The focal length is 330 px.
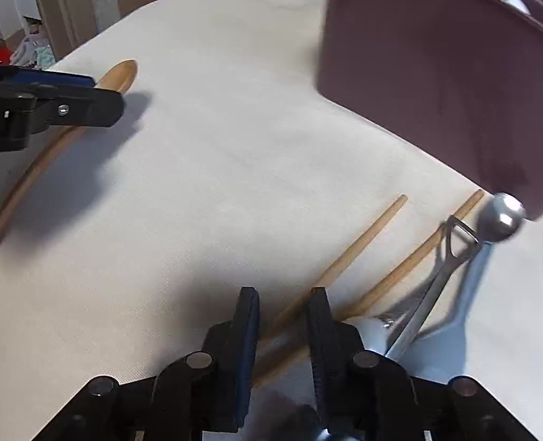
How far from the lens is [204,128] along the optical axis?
0.580 feet

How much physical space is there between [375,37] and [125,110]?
0.152 m

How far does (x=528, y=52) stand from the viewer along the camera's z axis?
0.095 meters

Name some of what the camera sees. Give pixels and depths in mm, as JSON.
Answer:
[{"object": "maroon holder", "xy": [462, 76], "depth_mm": 128}, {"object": "metal utensils", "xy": [452, 263], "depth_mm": 143}, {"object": "chopstick", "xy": [355, 248], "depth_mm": 145}]

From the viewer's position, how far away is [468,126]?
146 mm

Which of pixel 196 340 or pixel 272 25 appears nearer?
pixel 196 340

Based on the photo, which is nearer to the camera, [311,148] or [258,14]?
[311,148]

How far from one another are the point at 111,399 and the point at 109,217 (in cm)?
10.4

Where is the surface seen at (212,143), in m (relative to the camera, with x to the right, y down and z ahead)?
(-0.032, -0.041, 0.171)

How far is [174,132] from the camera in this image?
6.89 inches

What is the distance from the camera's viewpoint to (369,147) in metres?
0.177

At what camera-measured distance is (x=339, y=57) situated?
166 millimetres

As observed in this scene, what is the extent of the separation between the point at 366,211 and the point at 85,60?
24.5 cm

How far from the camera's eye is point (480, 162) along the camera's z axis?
15.6 centimetres

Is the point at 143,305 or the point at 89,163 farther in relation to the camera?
the point at 89,163

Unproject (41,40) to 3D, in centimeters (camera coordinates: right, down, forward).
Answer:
(-100.2, -76.0, 98.7)

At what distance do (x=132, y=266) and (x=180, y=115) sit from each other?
0.095 meters

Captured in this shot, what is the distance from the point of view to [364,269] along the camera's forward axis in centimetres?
14.0
